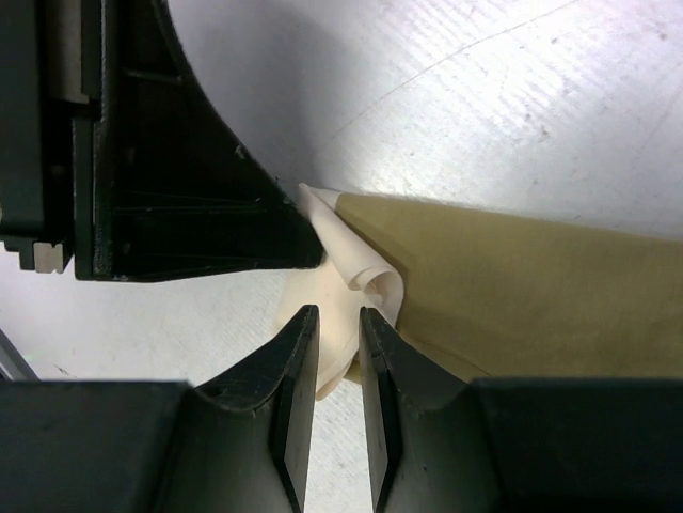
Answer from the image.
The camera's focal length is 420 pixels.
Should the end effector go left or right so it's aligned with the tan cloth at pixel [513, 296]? Right
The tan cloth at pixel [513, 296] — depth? 15.1 cm
